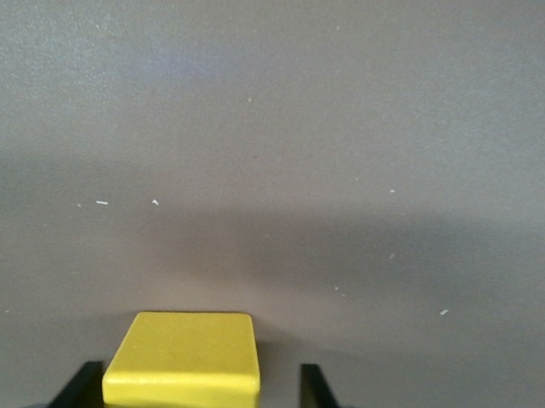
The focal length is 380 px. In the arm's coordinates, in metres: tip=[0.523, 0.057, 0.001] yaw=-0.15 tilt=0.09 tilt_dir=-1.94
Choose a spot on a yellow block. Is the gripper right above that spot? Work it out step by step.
Yellow block: pixel (181, 380)
Spot straight below the gripper: (205, 377)
Gap right in the picture ≈ -0.004 m
Gap up in the picture ≈ 0.023 m
Picture right, in the arm's axes = (cos(yaw), sin(yaw)) = (cos(-0.15), sin(-0.15)) = (0.989, -0.149)
Picture up, in the arm's axes = (-sin(yaw), cos(yaw)) = (0.149, 0.989)
Move = gap right × picture right + gap up × picture up = -0.004 × (0.989, -0.149) + 0.023 × (0.149, 0.989) = (-0.001, 0.023) m
New position = tip + move = (0.523, 0.057) + (-0.001, 0.023) = (0.522, 0.080) m
Distance to move = √((-0.001)² + 0.023²) = 0.023 m
Lined up (within 0.02 m)? 0.023 ≥ 0.02, so no
